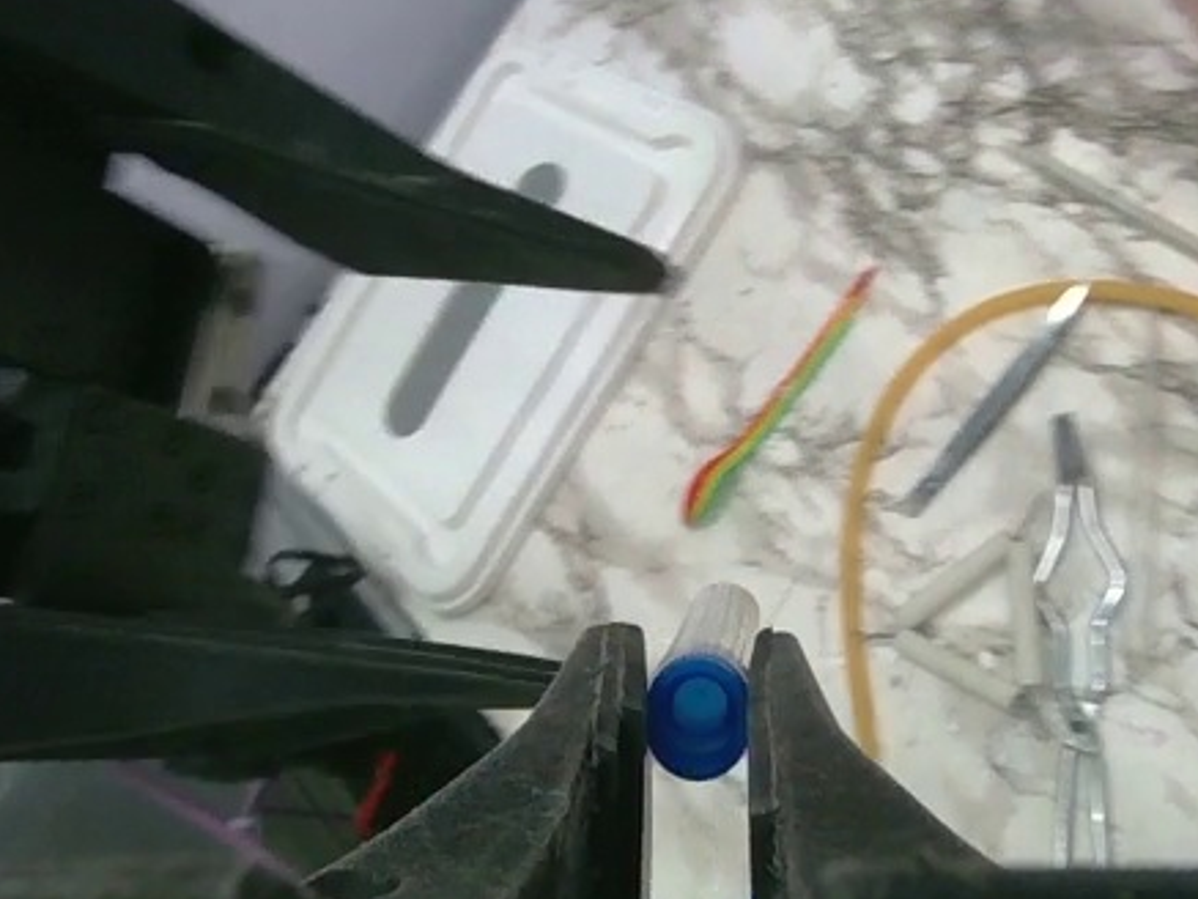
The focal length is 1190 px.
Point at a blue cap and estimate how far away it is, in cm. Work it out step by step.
Pixel: (694, 708)
Edge pixels: (697, 653), (697, 779)
Apparent size = 779 - 653 = 126 px
Real size ≈ 1.4 cm
Distance = focal length * real size / apparent size = 1190 * 1.4 / 126 = 13.2 cm
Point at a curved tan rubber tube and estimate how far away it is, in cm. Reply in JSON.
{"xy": [1114, 291], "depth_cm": 47.7}
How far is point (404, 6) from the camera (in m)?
0.728
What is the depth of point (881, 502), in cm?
50.8
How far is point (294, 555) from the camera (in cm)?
67.3
